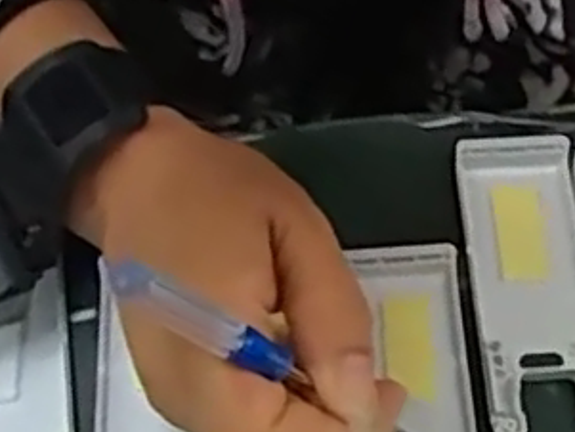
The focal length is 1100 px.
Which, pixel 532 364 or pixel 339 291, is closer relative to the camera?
pixel 339 291

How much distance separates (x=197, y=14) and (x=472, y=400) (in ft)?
1.032

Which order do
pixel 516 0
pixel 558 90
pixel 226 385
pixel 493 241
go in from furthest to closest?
pixel 558 90 > pixel 516 0 > pixel 493 241 > pixel 226 385

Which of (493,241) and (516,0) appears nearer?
(493,241)

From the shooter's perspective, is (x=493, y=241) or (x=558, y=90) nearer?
(x=493, y=241)

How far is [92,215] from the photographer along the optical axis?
334 millimetres

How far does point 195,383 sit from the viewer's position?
275 millimetres

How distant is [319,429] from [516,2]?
36.4 cm

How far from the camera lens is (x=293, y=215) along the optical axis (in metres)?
0.299

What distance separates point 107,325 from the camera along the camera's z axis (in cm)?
36.0

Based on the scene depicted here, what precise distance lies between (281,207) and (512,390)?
99mm

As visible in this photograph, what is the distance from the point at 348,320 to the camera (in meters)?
0.289

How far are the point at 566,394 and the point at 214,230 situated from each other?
0.439 feet

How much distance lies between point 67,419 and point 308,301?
10.0cm

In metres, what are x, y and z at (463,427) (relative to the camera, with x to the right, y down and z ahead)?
(0.054, 0.066, 0.336)

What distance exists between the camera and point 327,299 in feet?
0.952

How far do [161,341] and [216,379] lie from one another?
2.2 cm

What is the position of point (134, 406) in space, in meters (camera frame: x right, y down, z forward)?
(-0.048, 0.060, 0.345)

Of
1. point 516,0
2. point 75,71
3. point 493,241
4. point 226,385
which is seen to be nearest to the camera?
point 226,385

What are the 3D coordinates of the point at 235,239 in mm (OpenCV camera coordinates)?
(-14, 6, 290)

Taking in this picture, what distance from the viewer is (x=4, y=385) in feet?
1.152

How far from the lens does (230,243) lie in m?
0.289

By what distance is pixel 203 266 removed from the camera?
28.3 centimetres
